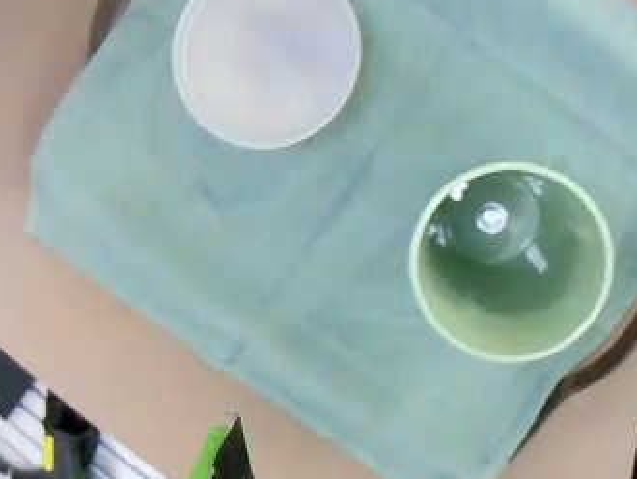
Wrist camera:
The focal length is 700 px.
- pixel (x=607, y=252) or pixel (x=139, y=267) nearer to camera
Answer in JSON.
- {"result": "pixel (x=607, y=252)"}
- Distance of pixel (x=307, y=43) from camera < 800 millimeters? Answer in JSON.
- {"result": true}
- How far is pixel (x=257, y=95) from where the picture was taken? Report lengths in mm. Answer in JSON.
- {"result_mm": 442}
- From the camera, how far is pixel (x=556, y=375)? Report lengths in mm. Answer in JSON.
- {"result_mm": 440}
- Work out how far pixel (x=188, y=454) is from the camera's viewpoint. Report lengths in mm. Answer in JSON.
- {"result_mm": 523}
